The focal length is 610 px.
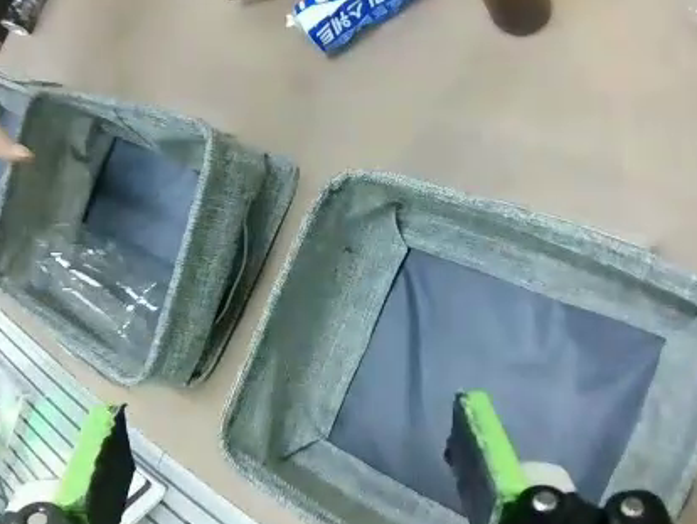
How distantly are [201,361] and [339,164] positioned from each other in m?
0.207

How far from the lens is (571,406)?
14.86 inches

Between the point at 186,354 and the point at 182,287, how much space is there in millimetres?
63

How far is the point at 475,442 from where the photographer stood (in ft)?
0.401

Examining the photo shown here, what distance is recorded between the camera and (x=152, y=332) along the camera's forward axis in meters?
0.518

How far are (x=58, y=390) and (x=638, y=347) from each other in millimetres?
770

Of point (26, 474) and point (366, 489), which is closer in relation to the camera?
point (366, 489)

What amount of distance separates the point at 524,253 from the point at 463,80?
0.511 ft

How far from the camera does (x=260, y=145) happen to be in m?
0.553

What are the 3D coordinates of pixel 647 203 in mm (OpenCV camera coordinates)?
(209, -39, 388)

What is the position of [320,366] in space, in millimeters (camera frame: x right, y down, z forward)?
(-20, 80, 460)

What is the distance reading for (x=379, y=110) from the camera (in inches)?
19.79

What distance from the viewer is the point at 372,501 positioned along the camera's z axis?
0.419m

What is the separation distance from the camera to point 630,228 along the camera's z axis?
390 mm

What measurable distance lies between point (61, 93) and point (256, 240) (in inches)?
9.77

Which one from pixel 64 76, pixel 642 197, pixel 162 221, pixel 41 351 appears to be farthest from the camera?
pixel 41 351

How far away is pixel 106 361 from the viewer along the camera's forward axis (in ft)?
1.572

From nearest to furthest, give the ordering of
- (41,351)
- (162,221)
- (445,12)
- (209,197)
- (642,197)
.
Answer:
(642,197), (209,197), (445,12), (162,221), (41,351)

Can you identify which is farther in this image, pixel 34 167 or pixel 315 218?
pixel 34 167

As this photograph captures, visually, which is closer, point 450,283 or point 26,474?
point 450,283

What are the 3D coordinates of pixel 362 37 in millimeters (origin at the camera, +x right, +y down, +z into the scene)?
(16, -203, 527)

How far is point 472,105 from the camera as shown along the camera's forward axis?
0.464 m

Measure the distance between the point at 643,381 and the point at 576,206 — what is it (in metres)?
0.130
